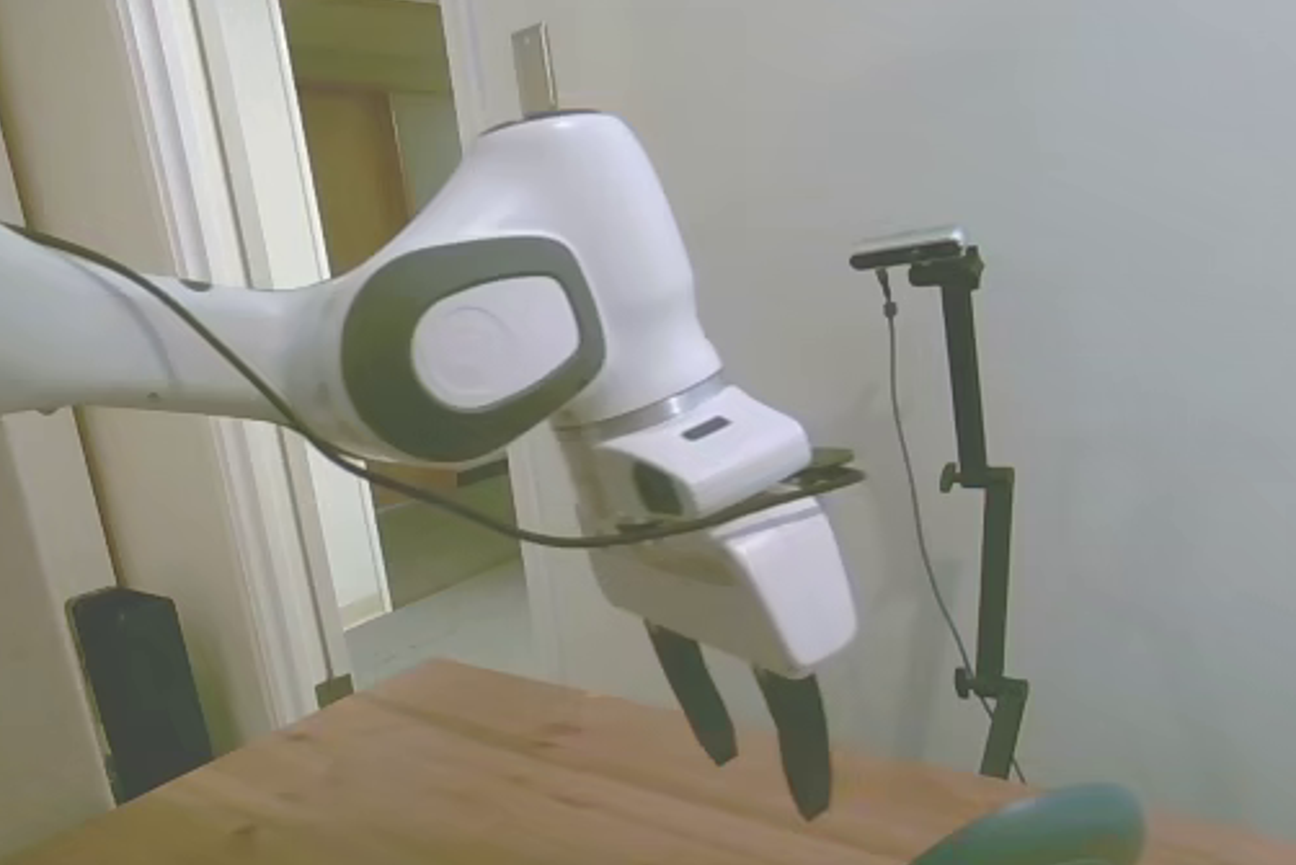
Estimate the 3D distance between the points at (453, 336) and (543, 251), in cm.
5.3
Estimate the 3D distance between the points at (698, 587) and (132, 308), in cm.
28.7
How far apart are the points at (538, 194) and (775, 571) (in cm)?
18.6
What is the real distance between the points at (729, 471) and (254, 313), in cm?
24.1
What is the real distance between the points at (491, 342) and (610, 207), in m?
0.084
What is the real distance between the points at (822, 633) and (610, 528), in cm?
15.9
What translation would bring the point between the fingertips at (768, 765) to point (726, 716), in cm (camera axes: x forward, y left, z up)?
3.4, 1.8, 2.1
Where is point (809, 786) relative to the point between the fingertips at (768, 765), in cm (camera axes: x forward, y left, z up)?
-4.8, -1.2, 0.0
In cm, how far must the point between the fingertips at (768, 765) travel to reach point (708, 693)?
5.3
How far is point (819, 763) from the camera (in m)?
0.502
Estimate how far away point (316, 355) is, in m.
0.449
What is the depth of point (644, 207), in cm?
44.2
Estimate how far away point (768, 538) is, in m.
0.423
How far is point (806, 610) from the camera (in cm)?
42.8
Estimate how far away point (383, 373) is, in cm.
39.7
